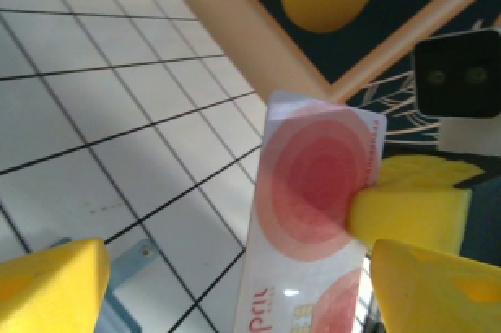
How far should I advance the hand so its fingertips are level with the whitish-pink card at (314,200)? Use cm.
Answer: about 2 centimetres
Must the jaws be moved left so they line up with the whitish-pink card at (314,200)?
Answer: no
